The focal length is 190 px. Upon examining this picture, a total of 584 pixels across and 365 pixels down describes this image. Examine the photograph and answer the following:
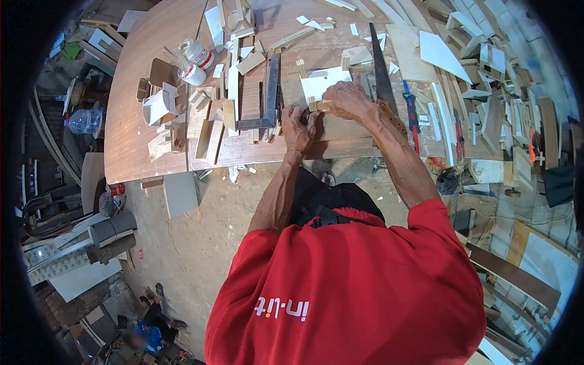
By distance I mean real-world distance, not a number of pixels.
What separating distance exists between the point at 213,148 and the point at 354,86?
1.430ft

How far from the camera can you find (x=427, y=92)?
43.5 centimetres

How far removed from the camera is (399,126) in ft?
1.475

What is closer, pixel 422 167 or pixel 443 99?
pixel 422 167

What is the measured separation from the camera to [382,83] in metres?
0.440

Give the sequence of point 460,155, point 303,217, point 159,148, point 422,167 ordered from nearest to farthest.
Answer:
point 422,167, point 303,217, point 460,155, point 159,148

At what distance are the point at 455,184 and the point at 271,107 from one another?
1.471m

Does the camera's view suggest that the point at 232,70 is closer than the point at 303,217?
No

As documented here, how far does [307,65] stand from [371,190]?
993mm

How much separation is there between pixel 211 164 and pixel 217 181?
0.910 m

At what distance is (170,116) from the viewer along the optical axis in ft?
1.770

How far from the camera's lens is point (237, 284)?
22.0 centimetres

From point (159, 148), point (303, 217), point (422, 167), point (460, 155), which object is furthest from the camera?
point (159, 148)

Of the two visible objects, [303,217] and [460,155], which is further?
[460,155]

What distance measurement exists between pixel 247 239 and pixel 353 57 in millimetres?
555

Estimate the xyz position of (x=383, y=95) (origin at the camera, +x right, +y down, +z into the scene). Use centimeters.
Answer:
(23.0, -26.3, 44.5)

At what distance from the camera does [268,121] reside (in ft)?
1.583

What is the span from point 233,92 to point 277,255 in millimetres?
482

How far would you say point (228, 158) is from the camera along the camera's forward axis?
0.533 metres

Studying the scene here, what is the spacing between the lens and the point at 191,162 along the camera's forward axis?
0.555 m

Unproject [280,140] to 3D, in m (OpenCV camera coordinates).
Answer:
(-0.063, -0.137, 0.518)

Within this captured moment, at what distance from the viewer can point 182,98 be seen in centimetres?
51.8

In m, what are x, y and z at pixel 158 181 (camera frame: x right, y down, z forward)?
(-1.030, -0.050, 1.057)
